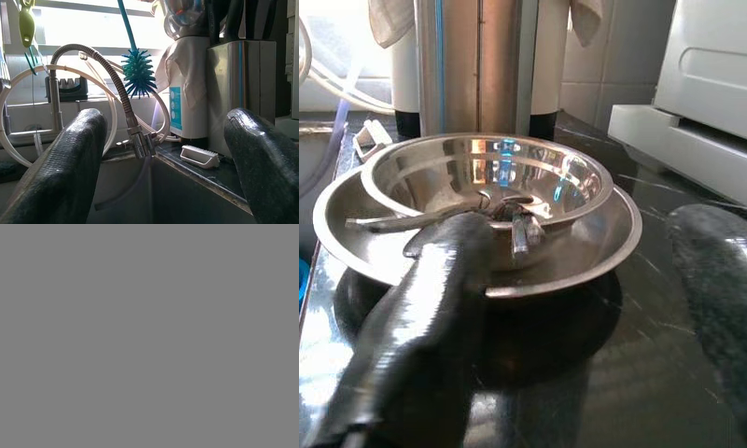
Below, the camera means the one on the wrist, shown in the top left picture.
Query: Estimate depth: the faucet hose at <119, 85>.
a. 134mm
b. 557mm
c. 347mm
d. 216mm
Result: c
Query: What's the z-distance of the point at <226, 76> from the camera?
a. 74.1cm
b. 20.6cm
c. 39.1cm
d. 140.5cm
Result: c
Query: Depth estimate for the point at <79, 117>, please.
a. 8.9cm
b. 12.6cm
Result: a
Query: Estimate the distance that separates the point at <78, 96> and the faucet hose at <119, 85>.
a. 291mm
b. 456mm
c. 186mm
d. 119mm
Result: c
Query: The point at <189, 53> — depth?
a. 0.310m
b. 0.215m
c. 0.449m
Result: c
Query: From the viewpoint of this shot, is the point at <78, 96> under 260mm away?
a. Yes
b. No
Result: b
